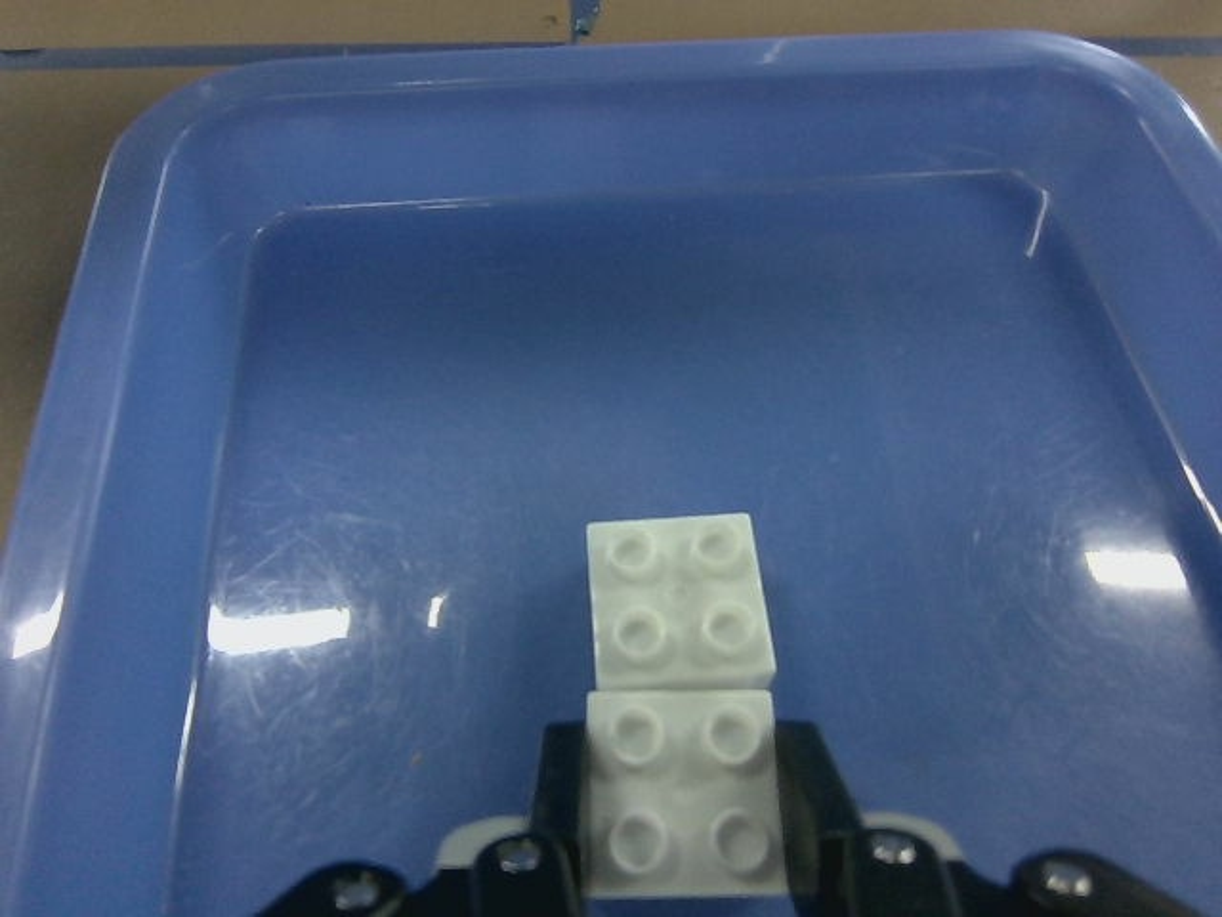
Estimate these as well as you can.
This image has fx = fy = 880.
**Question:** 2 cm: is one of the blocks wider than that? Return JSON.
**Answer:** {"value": true}

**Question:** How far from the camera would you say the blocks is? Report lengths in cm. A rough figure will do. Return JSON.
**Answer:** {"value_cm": 16}

